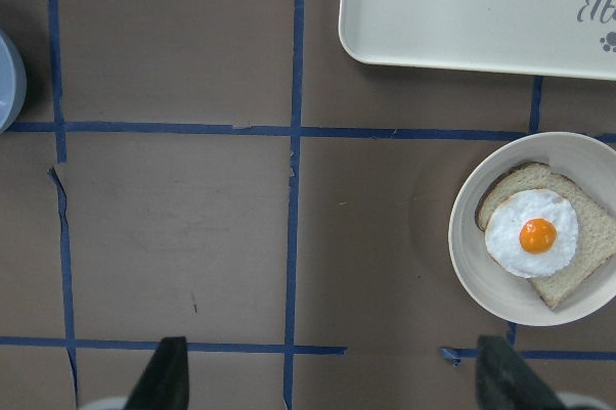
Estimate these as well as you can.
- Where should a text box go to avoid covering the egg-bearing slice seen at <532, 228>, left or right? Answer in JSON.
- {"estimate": "left"}
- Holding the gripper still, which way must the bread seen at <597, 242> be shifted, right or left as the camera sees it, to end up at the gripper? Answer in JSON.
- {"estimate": "left"}
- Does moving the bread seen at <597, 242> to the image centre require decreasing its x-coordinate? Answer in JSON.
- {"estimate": "yes"}
